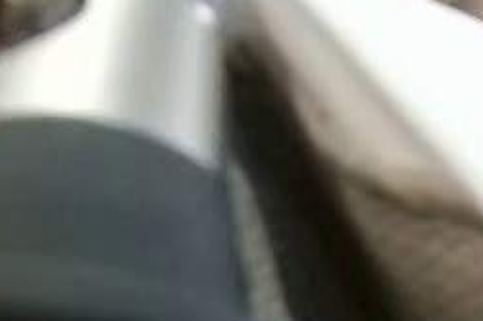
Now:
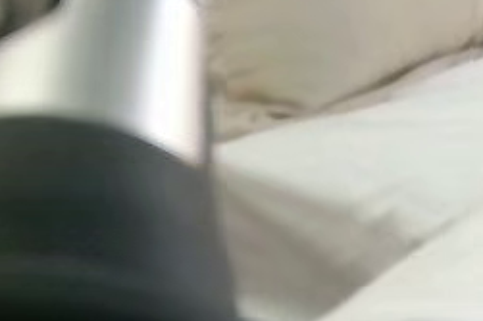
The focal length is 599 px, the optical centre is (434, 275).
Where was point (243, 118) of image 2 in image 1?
hidden
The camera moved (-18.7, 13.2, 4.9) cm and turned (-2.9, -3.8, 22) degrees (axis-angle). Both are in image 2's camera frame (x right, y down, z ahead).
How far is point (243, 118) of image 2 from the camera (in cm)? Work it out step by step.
Same point in image 1: hidden, so can't triangulate
Depth by eye ≈ 56.1 cm
